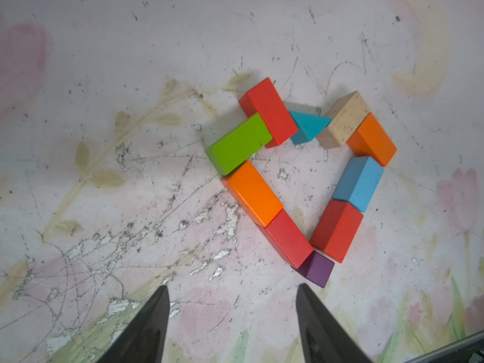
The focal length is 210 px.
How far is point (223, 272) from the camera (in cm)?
23.2
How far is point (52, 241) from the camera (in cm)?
18.7
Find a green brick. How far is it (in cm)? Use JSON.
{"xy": [249, 137], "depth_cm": 20.9}
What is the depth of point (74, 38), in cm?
19.1
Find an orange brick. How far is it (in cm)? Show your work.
Location: (245, 183)
Opposite edges: (234, 170), (272, 219)
Span in pixels = √((272 - 234)² + (219 - 170)²) = 62 px
True span ≈ 6.0 cm
Distance = focal length × true span / span in pixels = 210 × 6.0 / 62 = 20.3 cm
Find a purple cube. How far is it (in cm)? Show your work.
Location: (316, 267)
Opposite edges: (305, 260), (329, 275)
Span in pixels = √((329 - 305)² + (275 - 260)²) = 28 px
True span ≈ 3.2 cm
Distance = focal length × true span / span in pixels = 210 × 3.2 / 28 = 24.0 cm
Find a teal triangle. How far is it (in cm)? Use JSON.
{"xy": [310, 124], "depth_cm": 22.9}
